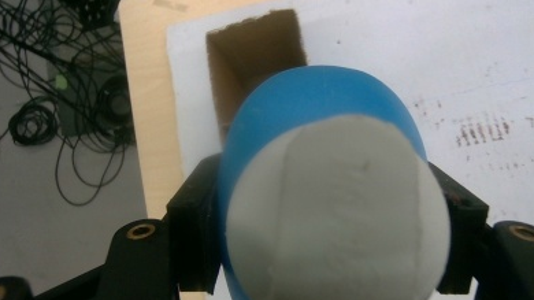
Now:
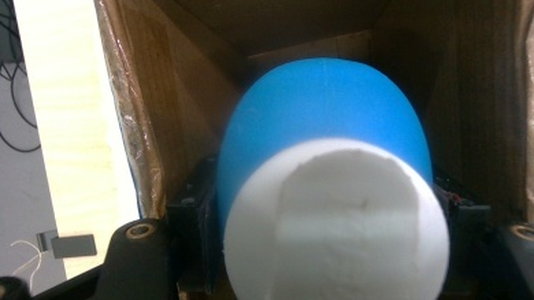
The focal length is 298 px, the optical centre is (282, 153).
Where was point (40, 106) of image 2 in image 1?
[144, 166]
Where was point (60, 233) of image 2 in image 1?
hidden
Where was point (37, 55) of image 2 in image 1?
[144, 140]
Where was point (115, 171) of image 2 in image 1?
hidden
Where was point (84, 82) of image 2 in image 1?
[169, 153]
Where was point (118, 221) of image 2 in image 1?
hidden
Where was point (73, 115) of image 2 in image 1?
[162, 170]
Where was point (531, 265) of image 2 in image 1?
on the gripper
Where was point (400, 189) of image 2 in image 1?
moved
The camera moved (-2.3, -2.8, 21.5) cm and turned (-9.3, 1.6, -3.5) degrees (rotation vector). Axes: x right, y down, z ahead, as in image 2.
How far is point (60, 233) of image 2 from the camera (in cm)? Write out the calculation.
Same point in image 1: hidden, so can't triangulate
Depth ≈ 27.2 cm
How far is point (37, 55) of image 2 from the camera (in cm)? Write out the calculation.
Same point in image 1: (144, 140)
Lens distortion: small
With the camera's turn undone = (144, 140) rotated by (9.3, -1.6, 3.5) degrees = (133, 81)
Parallax in x = 133 - 37 = 96 px
Pixels from centre = 133 - 282 = -149 px
Depth = (focal length · move right - pixels from centre · move ahead) / parallax = (298 · (-2.3) - (-149) · 21.5) / 96 = (-685.4 - (-3203.5)) / 96 = 2518.1 / 96 = 26.2 cm
